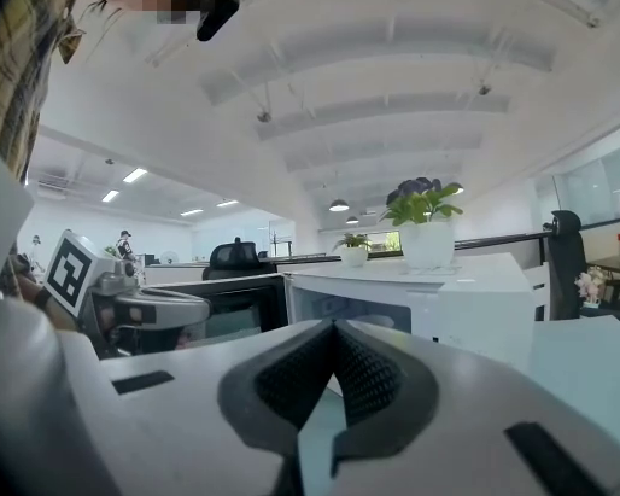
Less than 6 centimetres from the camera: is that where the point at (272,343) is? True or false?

False

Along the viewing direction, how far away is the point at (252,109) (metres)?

Around 2.712 metres

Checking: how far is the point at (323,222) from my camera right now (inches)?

Around 260.9 inches

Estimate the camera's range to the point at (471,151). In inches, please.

Around 129.5 inches

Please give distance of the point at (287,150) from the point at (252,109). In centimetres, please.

Around 157.5 centimetres

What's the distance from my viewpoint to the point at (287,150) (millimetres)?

Around 4206 millimetres

